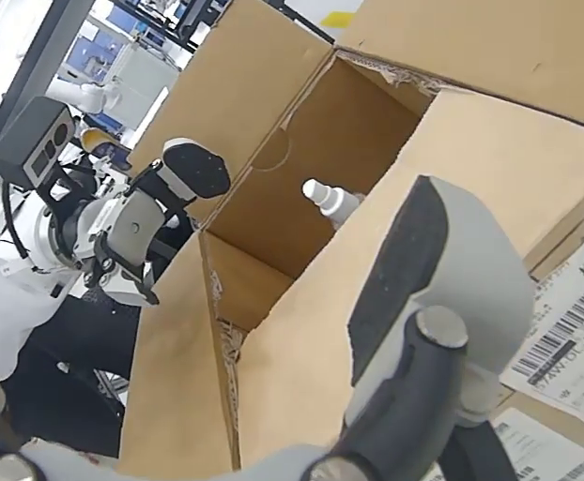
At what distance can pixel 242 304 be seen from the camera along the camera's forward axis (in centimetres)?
40.2

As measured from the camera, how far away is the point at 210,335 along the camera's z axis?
0.340 m

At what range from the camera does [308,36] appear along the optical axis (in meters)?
0.432

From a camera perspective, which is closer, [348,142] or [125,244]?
[125,244]

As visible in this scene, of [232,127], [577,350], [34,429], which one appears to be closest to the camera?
[577,350]

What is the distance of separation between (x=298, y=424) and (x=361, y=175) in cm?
30.9

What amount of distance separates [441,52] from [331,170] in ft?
0.740

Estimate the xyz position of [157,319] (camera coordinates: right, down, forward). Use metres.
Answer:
(-0.130, 0.083, 0.431)

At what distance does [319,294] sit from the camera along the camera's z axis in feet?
0.941

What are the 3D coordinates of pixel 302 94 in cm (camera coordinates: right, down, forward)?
(1.1, -13.7, 44.8)

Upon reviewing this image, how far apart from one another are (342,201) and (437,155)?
0.414 ft

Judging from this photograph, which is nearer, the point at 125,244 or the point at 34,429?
the point at 125,244

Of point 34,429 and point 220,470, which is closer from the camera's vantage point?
point 220,470

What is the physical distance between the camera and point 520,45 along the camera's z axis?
228mm

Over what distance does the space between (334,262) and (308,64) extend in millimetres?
235

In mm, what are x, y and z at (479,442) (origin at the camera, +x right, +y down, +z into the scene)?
(33, 37, 95)

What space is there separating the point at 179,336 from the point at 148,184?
0.415 ft

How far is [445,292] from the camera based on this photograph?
0.288 feet

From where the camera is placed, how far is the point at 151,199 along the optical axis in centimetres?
35.6

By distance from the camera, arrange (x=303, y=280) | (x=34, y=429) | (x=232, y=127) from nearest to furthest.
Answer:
(x=303, y=280), (x=232, y=127), (x=34, y=429)

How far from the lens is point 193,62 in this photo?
1.489ft

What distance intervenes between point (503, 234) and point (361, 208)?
0.197 metres

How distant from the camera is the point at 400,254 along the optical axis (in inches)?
3.95
